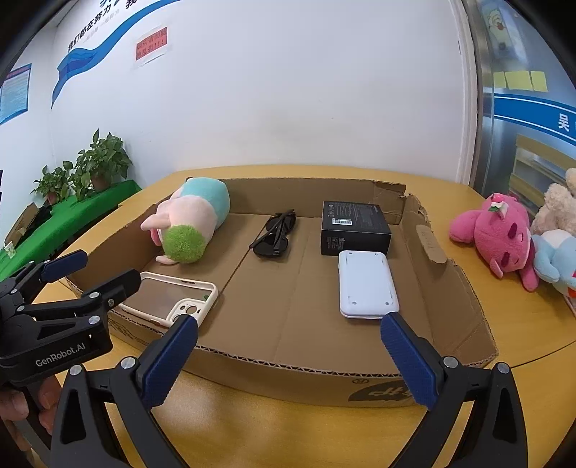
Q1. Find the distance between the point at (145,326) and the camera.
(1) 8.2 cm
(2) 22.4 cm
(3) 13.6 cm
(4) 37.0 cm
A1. 3

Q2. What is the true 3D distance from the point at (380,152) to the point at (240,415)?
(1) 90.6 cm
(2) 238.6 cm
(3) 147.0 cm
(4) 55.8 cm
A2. 1

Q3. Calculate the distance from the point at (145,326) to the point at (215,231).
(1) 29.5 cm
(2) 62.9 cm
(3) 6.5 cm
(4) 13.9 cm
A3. 1

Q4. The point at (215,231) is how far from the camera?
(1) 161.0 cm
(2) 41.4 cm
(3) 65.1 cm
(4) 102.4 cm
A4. 2

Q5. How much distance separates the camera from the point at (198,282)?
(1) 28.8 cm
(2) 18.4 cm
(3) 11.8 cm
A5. 1

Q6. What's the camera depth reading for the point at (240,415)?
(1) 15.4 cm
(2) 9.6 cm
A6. 1

